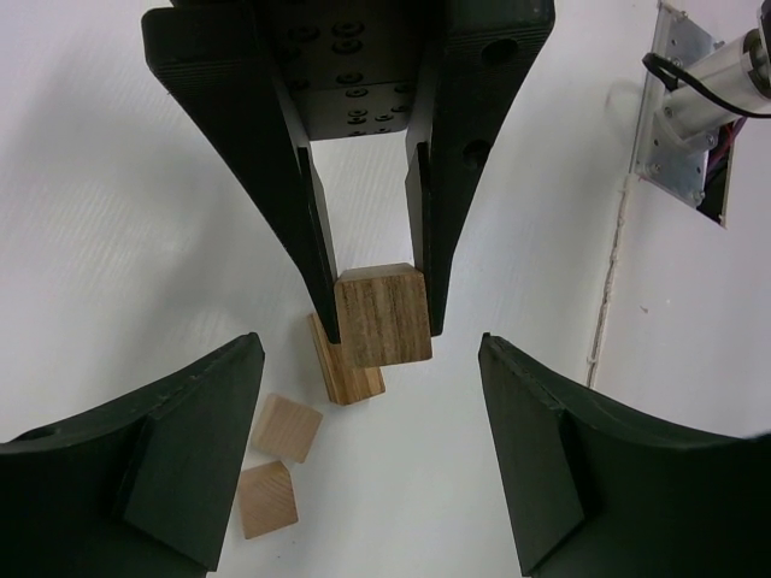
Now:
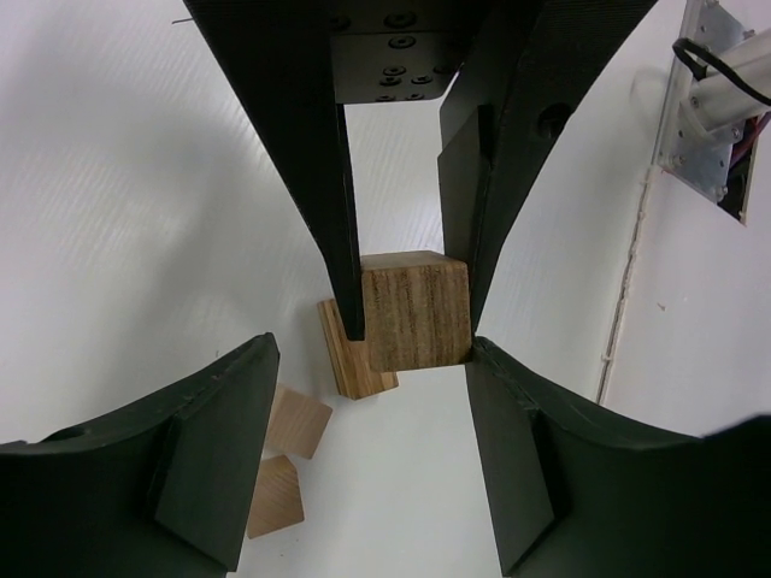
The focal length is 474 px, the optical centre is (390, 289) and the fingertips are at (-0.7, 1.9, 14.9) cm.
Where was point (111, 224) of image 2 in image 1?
[112, 248]
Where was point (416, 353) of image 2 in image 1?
[382, 352]
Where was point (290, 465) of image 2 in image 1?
[284, 469]
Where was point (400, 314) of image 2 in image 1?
[367, 318]
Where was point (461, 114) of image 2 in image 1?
[410, 144]
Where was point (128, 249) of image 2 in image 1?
[129, 270]
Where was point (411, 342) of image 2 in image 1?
[378, 342]
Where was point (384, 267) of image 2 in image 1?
[353, 279]
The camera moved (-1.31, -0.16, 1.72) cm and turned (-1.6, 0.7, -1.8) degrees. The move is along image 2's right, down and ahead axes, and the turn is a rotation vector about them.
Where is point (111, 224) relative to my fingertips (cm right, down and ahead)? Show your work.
In image 1: (112, 248)
Lens distortion: small
Corrected for the turn = (112, 248) rotated by (1.6, -0.7, 1.8) degrees = (105, 225)
Parallax in x = 105 - 111 = -6 px, too small to triangulate
Depth by eye ~ 25.2 cm
Right of the camera ~ -15.0 cm
Down from the camera ~ -3.5 cm
Offset = (right, down, depth) - fingertips = (-15.0, -3.5, 25.2) - (-0.7, 1.9, 14.9) = (-14.3, -5.4, 10.3) cm
Would closing now pinch that exact spot? no
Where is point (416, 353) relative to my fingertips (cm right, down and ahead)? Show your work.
In image 1: (382, 352)
Lens distortion: small
Corrected for the turn = (382, 352) rotated by (1.6, -0.7, 1.8) degrees = (374, 338)
Parallax in x = 374 - 416 = -42 px
Pixels from centre = 374 - 390 = -16 px
Depth = (focal length * move right - pixels from centre * move ahead) / parallax = (474 * (-1.31) - (-16) * 1.72) / (-42) = (-620.94 - (-27.52)) / (-42) = -593.42 / (-42) = 14.1 cm
Right of the camera = (x - centre x) * depth / focal length = (416 - 390) * 14.1 / 474 = 0.8 cm
Down from the camera = (y - centre y) * depth / focal length = (353 - 289) * 14.1 / 474 = 1.9 cm
Offset = (right, down, depth) - fingertips = (0.8, 1.9, 14.1) - (-0.7, 1.9, 14.9) = (1.5, 0.0, -0.8) cm
Would closing now pinch that exact spot? yes
